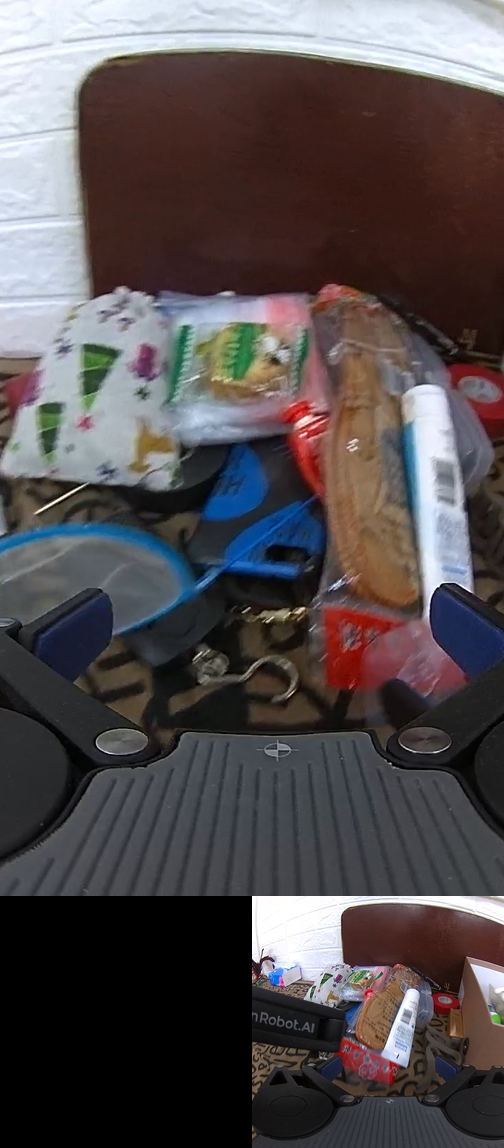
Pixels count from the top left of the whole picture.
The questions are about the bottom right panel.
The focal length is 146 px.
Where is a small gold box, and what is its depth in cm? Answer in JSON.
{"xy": [456, 1022], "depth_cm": 24.4}
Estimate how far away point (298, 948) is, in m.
0.450
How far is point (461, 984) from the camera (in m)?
0.324
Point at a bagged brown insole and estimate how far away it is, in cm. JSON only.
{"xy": [379, 1012], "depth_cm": 23.0}
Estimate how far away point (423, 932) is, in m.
0.306
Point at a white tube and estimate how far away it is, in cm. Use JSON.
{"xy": [402, 1026], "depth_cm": 22.4}
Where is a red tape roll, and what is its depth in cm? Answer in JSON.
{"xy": [445, 1003], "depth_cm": 31.8}
